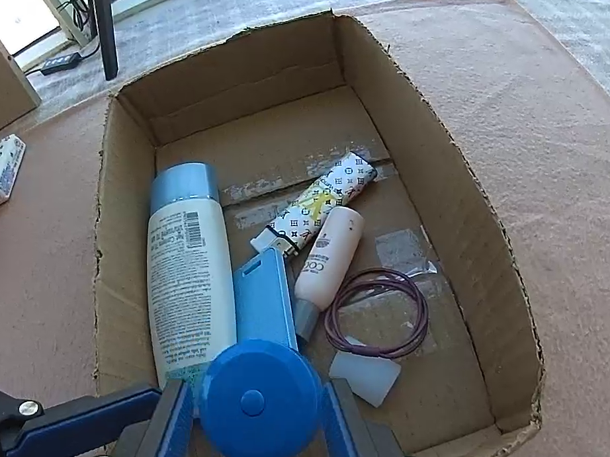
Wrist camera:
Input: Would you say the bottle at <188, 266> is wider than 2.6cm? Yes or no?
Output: Yes
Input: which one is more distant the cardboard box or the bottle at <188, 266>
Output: Of the cardboard box and the bottle at <188, 266>, the one sitting further away is the cardboard box.
